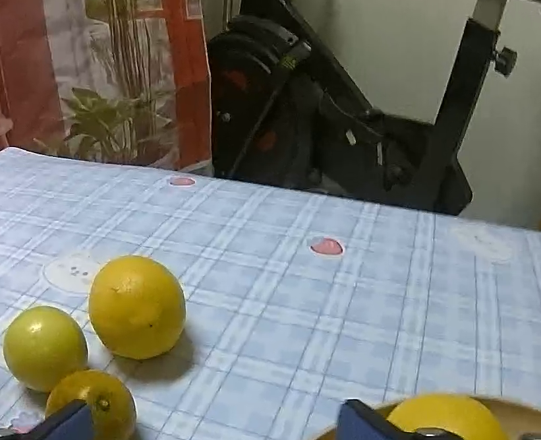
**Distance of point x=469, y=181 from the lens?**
121.0 centimetres.

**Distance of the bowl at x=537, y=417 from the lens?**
19.4 centimetres.

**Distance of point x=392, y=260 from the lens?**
35.9 centimetres.

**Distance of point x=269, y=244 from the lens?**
37.9 centimetres.

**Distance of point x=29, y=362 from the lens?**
21.9 centimetres.

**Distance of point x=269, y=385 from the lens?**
25.2 centimetres.

